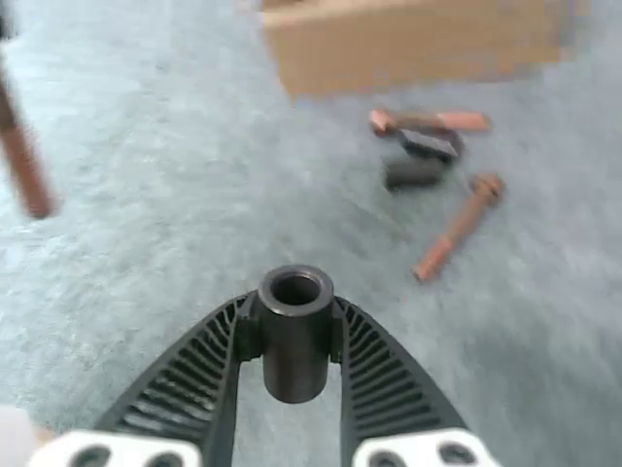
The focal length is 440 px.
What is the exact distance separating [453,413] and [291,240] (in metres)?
0.205

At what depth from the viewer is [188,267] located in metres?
0.289

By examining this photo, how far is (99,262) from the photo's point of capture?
306mm

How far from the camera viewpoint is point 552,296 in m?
0.231

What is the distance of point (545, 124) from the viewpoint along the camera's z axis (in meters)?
0.282

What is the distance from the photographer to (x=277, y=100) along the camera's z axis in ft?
1.138

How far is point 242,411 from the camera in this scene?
23.6cm

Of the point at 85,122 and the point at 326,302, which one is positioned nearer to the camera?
the point at 326,302

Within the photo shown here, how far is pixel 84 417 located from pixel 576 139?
337 millimetres

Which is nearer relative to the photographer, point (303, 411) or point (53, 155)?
point (303, 411)

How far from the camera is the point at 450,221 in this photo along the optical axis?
0.264 m

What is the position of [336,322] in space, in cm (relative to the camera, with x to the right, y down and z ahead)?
(0.4, 2.4, 11.8)

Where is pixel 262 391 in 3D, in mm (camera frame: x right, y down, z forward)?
(-31, 86, 239)

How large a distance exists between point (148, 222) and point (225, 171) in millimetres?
66

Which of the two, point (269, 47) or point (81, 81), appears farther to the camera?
point (81, 81)

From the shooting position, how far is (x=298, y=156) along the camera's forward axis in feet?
1.030

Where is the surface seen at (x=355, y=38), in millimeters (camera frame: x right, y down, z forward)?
(23, -128, 289)

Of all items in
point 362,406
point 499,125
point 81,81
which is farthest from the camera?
point 81,81

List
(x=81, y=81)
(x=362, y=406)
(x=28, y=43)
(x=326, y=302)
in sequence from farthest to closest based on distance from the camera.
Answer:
(x=28, y=43), (x=81, y=81), (x=326, y=302), (x=362, y=406)

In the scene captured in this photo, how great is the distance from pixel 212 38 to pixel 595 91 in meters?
0.314

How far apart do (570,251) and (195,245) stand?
0.745ft

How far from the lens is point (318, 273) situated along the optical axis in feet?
0.389

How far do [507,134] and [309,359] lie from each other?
0.230 meters
